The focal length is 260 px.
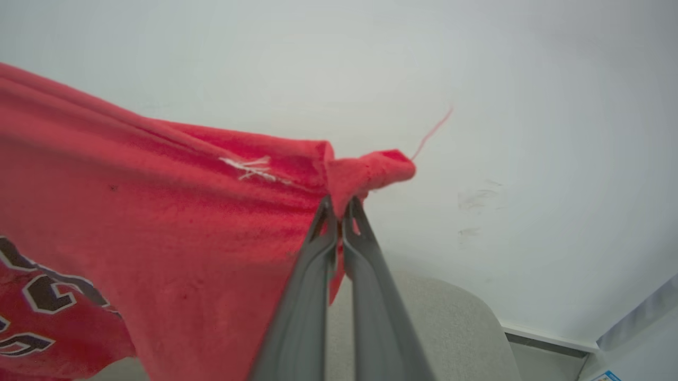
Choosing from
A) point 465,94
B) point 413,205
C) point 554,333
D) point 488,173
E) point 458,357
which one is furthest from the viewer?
point 554,333

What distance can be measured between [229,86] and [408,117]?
0.41 meters

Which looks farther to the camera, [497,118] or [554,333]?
[554,333]

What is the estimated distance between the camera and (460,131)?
538 mm

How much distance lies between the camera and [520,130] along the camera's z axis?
1.682 feet

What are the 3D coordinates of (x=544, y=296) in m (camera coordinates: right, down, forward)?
(0.591, 0.310, 0.716)

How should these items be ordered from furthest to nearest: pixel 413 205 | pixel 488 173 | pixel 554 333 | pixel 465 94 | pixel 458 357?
pixel 554 333 > pixel 413 205 > pixel 488 173 > pixel 465 94 > pixel 458 357

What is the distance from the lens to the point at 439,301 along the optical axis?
17.99 inches

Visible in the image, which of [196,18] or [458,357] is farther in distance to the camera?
[196,18]

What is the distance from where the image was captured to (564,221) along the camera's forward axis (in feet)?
1.94

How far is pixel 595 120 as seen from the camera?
1.562 ft

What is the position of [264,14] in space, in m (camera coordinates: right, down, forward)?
(-0.141, -0.340, 0.498)

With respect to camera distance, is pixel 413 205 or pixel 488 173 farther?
pixel 413 205

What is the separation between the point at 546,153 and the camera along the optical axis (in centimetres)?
52.4

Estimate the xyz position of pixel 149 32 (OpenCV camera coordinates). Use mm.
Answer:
(-418, -347, 557)

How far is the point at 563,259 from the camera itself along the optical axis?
0.64 metres

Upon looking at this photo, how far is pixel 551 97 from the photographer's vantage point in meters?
0.47

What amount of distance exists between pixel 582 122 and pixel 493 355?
46.2 centimetres

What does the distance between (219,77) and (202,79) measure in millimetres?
45

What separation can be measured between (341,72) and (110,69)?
58.3cm

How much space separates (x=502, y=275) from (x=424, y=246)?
237mm

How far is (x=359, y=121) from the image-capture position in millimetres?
568

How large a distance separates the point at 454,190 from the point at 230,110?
0.56 m
